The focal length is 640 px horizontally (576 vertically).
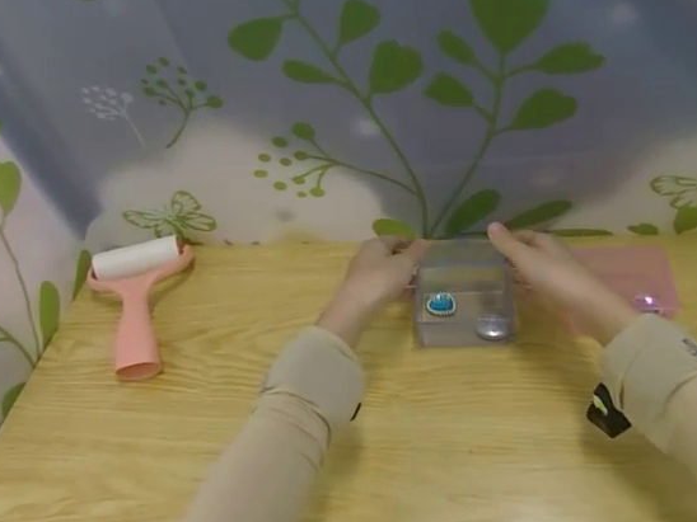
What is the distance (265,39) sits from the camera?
554 mm

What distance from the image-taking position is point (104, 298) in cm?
80.7

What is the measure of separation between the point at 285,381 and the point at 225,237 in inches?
14.58

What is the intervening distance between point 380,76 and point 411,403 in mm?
343

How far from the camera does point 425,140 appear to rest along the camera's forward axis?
0.623 metres

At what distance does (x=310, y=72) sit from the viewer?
575 mm

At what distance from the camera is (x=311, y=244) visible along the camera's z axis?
0.821m

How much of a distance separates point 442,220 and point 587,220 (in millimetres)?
164

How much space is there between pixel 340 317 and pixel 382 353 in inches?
6.05

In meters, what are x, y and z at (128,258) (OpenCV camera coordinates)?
(-0.259, -0.004, 0.779)

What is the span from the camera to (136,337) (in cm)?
70.0

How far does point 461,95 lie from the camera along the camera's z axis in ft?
1.864

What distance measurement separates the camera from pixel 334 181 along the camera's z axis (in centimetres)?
70.3

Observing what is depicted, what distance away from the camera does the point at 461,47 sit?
52.3cm

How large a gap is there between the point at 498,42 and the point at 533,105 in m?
0.084

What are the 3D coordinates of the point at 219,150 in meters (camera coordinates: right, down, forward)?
(-0.138, -0.132, 0.688)

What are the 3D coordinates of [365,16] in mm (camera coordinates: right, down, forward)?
(14, -227, 516)
